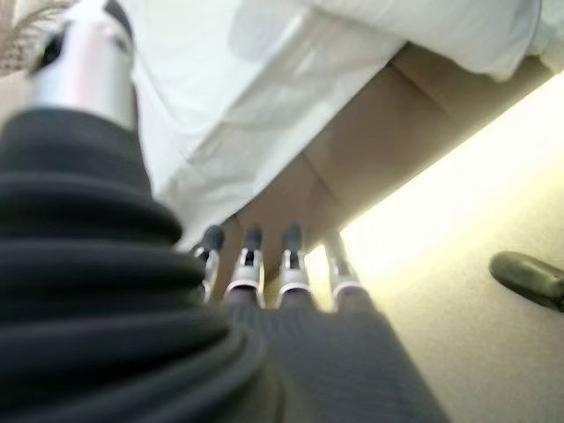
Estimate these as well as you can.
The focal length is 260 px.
### Where along the depth axis is pixel [476, 395], counting from the camera?
44.1cm.

### Where along the depth axis is pixel [164, 163], counting from the camera?
47.0cm.

### Where along the depth axis is pixel [200, 71], counting from the camera?
42.3cm.

### Where along the depth axis is pixel [475, 252], counting from the camera?
47.8cm.

### Where along the depth axis is pixel [249, 109], counting from the camera?
42.6cm.

